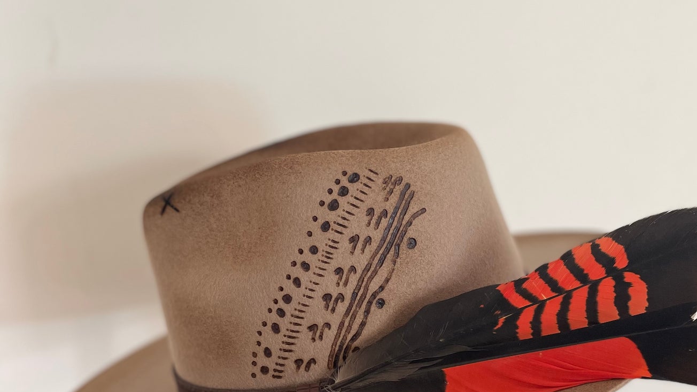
So how long's the hat crown at (320, 248)? No need to be exact.
Answer:
approx. 19 cm
Could you estimate how far the hat crown at (320, 248) is from the camera? No need to be exact.
Answer:
approx. 59 cm
What's the range from the camera to the tan felt hat at (291, 329)? No need to be exact.
Answer:
approx. 60 cm
